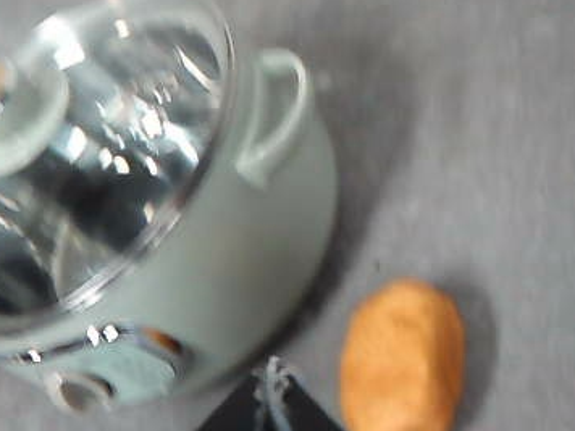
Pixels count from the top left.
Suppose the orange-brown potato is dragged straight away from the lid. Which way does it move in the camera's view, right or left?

Right.

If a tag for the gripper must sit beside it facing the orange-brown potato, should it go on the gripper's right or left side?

Right.

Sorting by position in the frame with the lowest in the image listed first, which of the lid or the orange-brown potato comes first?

The orange-brown potato.

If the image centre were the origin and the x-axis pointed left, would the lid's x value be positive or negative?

Positive.

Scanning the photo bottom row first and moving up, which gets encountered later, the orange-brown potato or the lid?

The lid.

